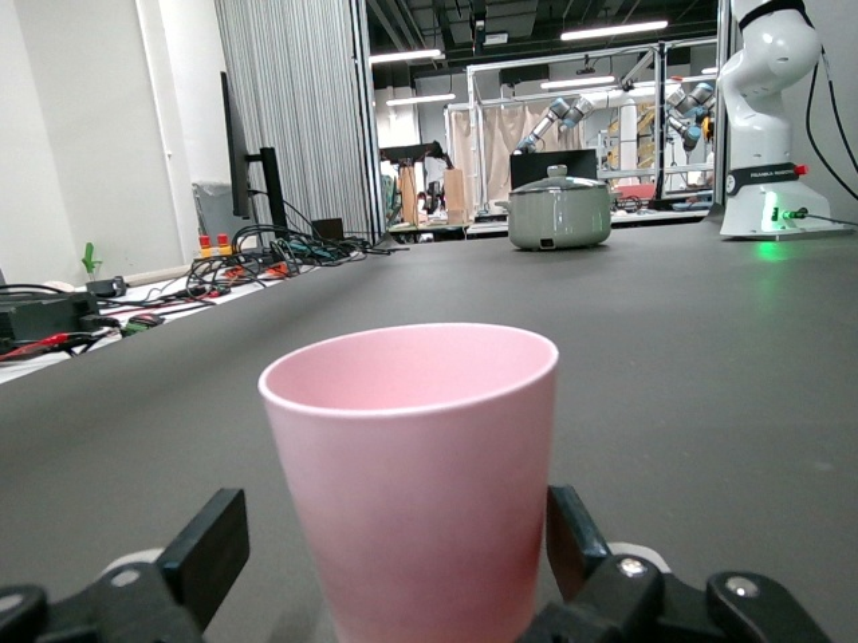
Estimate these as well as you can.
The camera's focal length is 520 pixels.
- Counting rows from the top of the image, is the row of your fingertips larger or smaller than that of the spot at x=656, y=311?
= larger
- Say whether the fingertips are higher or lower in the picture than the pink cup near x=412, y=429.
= lower
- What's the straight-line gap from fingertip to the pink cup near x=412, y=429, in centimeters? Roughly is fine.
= 8
